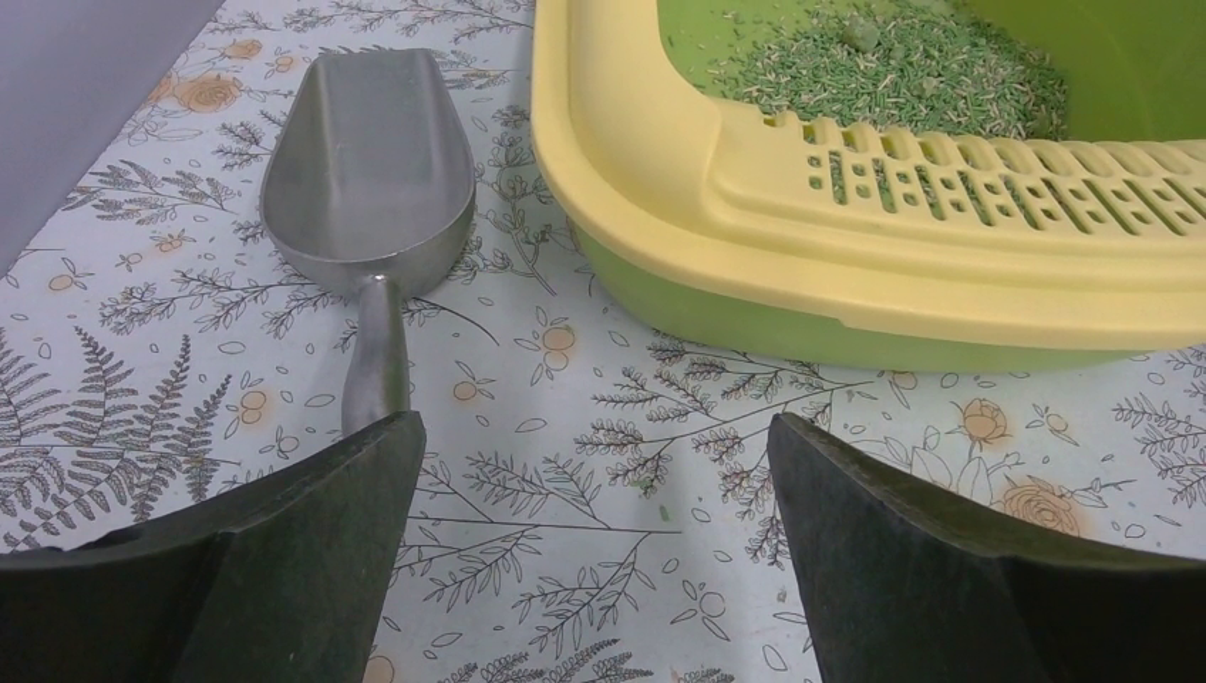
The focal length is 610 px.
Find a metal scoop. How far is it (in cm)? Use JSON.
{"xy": [369, 171], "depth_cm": 26.3}
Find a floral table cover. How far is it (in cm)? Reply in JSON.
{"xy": [598, 386], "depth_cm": 23.8}
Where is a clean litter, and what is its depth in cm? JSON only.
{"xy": [898, 64], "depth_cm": 32.0}
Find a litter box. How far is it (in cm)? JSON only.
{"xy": [910, 272], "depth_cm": 16.3}
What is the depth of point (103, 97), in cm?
30.5
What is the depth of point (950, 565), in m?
0.07
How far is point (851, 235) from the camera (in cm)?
16.2
